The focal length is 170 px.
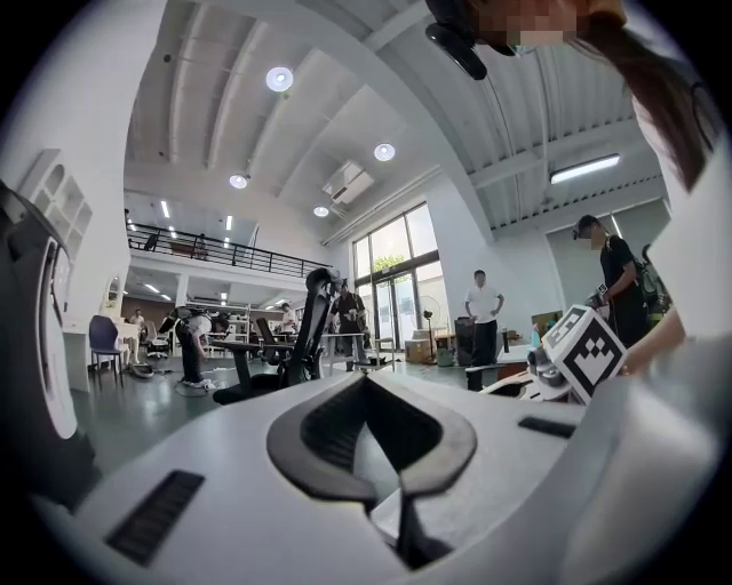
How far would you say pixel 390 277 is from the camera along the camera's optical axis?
596.3 cm

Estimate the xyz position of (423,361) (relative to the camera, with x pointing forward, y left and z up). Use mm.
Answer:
(3679, -1365, -1685)

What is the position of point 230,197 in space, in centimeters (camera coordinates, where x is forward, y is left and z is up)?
(488.5, 486.8, 334.3)

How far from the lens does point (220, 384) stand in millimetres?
2035

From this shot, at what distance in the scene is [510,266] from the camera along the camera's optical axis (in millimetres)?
3051

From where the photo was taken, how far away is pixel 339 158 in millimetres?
4677

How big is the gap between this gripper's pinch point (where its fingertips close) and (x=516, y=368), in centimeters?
147.0

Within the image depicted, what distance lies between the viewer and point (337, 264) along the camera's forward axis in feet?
25.17

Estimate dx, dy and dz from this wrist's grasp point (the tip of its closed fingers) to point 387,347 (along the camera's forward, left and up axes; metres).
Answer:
(5.690, -0.783, -2.020)

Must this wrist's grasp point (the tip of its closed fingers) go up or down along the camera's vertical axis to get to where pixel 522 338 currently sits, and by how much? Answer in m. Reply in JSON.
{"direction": "down", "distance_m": 0.918}

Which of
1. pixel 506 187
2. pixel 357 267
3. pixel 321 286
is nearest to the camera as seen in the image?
pixel 321 286

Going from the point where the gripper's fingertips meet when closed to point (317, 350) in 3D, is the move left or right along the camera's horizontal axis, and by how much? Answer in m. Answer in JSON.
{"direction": "left", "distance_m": 0.287}

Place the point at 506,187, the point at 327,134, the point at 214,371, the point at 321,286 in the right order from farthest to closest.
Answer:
1. the point at 327,134
2. the point at 214,371
3. the point at 506,187
4. the point at 321,286

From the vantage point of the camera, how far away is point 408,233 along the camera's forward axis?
5.56 metres

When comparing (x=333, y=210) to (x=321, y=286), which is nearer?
(x=321, y=286)

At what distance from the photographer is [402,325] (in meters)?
5.40

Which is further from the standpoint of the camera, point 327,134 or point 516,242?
point 327,134

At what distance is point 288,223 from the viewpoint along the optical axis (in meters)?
6.64

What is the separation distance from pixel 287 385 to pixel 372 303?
5.70m

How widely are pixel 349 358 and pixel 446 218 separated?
421.8cm

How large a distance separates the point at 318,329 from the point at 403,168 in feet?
19.78

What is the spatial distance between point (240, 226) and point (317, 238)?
130.63 inches

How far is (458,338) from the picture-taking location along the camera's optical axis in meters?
3.05

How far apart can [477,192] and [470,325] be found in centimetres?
230.9

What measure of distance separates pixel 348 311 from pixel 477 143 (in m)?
2.87

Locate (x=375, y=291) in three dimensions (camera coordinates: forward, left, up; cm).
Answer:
(640.6, -41.9, -11.8)

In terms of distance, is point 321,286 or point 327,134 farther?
point 327,134
